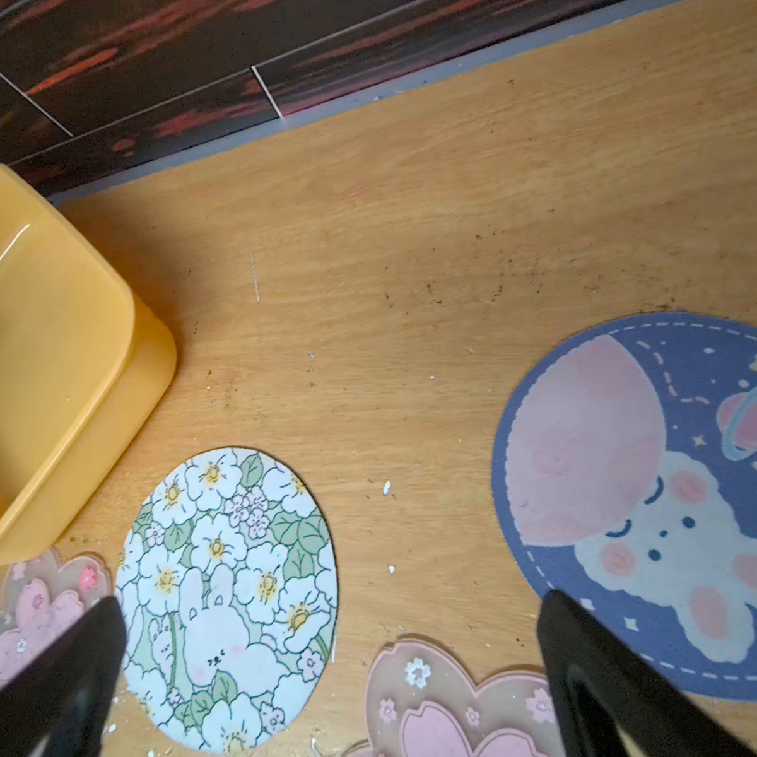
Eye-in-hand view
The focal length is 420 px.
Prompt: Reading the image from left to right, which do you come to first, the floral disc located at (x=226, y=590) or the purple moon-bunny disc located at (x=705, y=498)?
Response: the floral disc

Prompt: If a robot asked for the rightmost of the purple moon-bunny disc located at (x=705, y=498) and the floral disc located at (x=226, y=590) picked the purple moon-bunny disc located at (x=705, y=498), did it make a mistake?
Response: no

